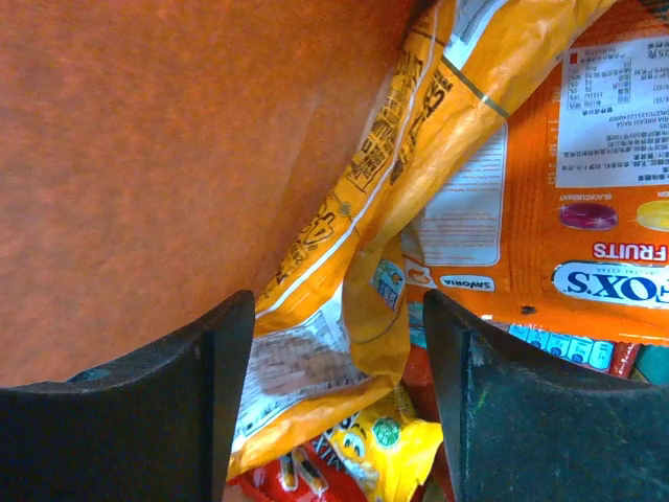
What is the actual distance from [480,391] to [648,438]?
4.5 cm

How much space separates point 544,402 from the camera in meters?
0.06

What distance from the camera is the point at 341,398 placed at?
6.52 inches

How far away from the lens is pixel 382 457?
0.596 ft

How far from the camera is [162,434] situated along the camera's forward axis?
0.244ft

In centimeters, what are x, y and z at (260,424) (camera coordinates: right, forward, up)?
(-3.3, 16.5, -6.8)

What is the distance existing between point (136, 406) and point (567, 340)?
166 mm

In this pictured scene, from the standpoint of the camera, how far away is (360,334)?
6.86 inches

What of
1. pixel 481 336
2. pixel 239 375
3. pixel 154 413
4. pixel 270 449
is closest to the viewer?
pixel 154 413

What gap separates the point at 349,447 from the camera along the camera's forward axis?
0.19m

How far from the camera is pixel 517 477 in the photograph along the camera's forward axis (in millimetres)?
74

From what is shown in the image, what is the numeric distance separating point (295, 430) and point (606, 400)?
137 mm

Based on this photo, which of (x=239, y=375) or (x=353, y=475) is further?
(x=353, y=475)

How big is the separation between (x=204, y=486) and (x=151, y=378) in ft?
0.13

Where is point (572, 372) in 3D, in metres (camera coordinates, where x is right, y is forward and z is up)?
(0.043, 0.075, -0.021)

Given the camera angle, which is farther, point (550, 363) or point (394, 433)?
point (394, 433)

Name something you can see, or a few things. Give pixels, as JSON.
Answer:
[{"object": "orange packet", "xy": [564, 199]}, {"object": "tan-gold packet", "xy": [346, 282]}]

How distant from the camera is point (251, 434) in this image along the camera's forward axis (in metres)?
0.17
